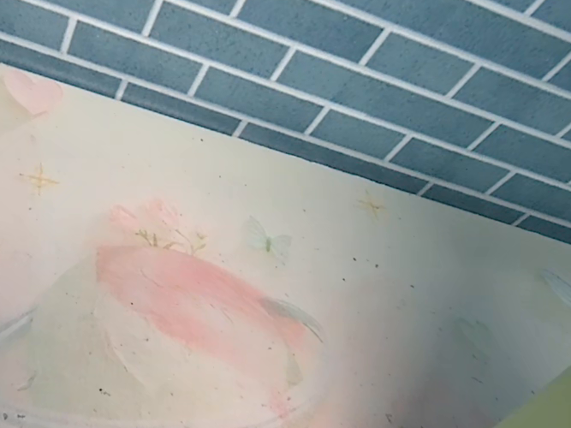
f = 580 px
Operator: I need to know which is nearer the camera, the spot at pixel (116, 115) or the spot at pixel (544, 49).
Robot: The spot at pixel (116, 115).
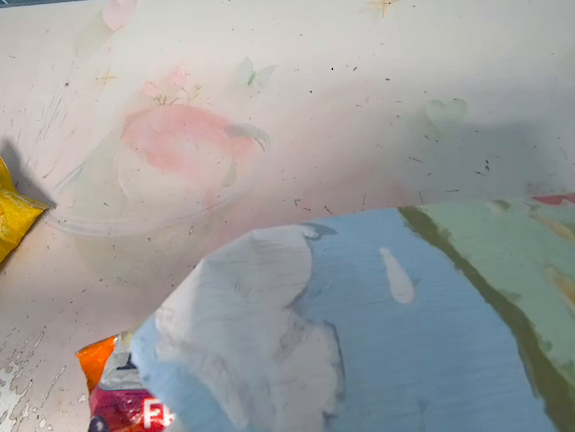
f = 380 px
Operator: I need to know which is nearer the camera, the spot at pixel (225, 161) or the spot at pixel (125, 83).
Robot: The spot at pixel (225, 161).
